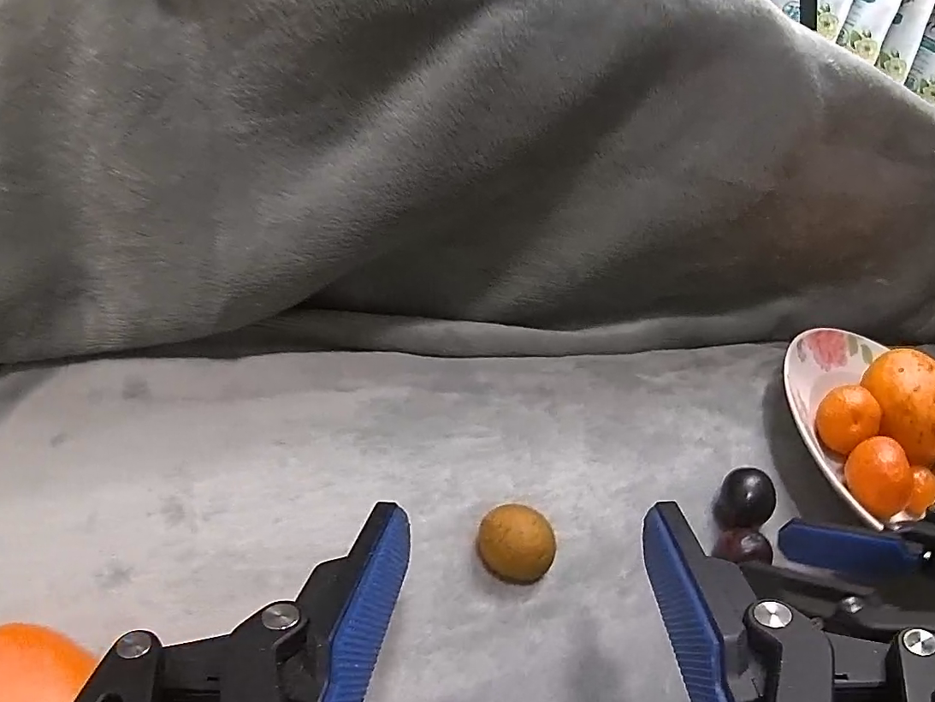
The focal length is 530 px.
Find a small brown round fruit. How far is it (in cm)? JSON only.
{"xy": [517, 543], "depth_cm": 16.7}
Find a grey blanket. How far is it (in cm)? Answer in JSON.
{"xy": [452, 151], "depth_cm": 18.2}
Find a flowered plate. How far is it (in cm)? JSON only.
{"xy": [807, 365], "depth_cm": 27.1}
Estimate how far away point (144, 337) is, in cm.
19.3
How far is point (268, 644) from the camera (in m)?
0.068
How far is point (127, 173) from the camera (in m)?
0.152
